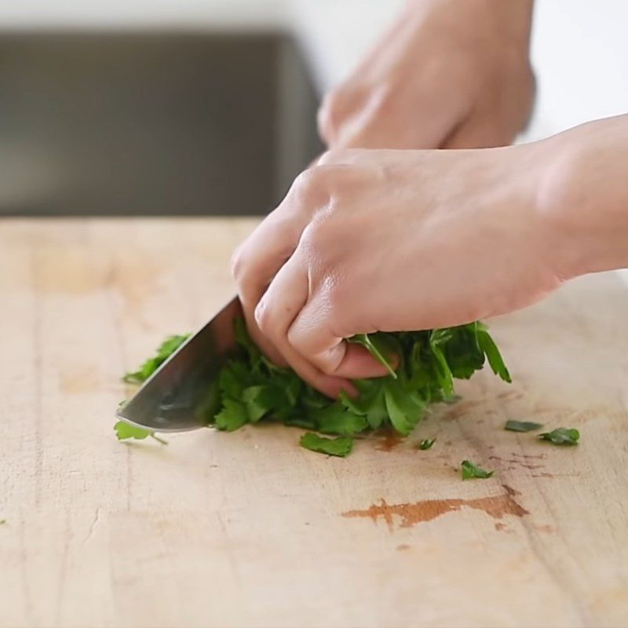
Q1. Please tell me the depth of the knife as seen from the camera. Measure in centimeters.
A1. Approx. 75.5 centimeters.

Q2. Check if the spot at pixel <348, 482> is closer to camera than the spot at pixel <614, 34>.
A2. Yes.

Q3. What depth would a depth sensor at the camera report for the green herb pile, in centimeters?
A3. Approx. 74.3 centimeters.

Q4. How far do you reckon the knife @ <185, 379> is from the green herb pile @ <342, 415>, in centimeters?
A4. Approx. 6.5 centimeters.

Q5. What's the distance between the spot at pixel <348, 482> and the spot at pixel <110, 391>, in centimeters?
A5. Approx. 12.3 centimeters.

Q6. What's the depth to the spot at pixel <247, 525>, in centimeters?
A6. Approx. 68.4 centimeters.

Q7. 110 centimeters — is the spot at pixel <110, 391> closer than that to the camera?
A7. Yes.

